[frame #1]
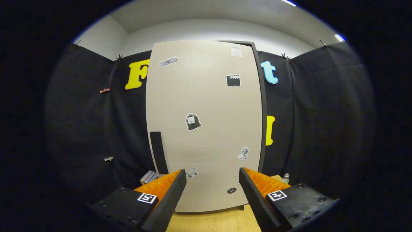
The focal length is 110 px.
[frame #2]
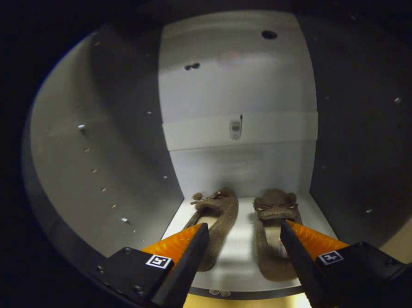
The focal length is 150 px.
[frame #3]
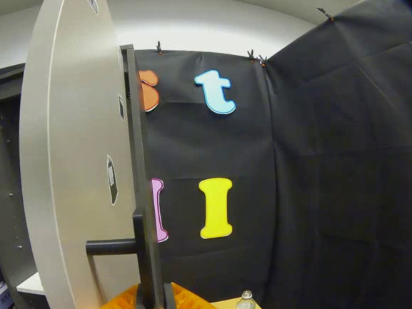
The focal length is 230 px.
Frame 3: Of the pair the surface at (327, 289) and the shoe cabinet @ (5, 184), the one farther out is the surface at (327, 289).
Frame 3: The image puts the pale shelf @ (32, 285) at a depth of 34 centimeters.
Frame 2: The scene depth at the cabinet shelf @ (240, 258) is 18 centimeters.
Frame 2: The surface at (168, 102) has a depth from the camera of 32 centimeters.
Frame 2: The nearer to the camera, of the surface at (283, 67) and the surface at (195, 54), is the surface at (283, 67).
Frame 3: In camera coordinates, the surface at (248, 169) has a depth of 105 centimeters.
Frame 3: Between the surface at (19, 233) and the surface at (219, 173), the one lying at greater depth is the surface at (219, 173).
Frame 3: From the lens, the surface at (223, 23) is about 120 centimeters away.
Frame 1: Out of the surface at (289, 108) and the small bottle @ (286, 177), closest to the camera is the small bottle @ (286, 177).
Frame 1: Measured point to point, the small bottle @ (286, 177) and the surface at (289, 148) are 48 centimeters apart.
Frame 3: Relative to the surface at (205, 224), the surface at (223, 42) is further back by 21 centimeters.
